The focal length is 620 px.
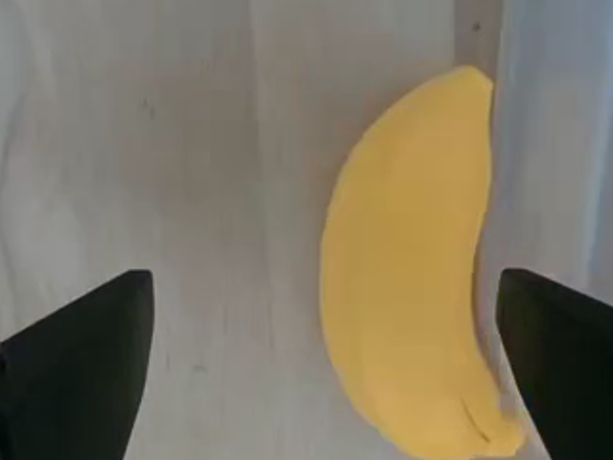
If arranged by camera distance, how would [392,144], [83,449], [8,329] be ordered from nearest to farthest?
[83,449] → [392,144] → [8,329]

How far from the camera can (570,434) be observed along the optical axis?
90mm

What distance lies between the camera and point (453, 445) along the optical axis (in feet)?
0.492

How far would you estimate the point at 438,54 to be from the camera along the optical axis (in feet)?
0.468

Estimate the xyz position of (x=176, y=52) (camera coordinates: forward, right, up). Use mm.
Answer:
(139, -30, 41)

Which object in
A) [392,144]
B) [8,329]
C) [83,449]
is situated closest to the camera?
[83,449]

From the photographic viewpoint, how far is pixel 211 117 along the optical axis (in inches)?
5.69

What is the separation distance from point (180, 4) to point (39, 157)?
0.050 metres

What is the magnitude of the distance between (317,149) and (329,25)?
0.029 m

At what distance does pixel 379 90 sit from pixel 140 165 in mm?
60

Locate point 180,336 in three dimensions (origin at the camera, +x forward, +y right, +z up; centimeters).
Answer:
(16.2, -3.3, -2.8)

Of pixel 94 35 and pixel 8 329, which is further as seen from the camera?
pixel 8 329

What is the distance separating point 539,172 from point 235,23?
0.267 feet

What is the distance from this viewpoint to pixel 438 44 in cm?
14.2

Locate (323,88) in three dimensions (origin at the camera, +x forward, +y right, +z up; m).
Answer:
(0.144, 0.004, 0.033)

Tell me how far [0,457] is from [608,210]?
14.6cm

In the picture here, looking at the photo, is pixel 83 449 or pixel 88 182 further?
pixel 88 182

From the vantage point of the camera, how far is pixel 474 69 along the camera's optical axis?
14.4cm

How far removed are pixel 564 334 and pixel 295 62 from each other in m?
0.084

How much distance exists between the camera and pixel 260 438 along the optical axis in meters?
0.173

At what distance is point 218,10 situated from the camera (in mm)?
137

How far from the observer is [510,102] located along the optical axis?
0.482 feet
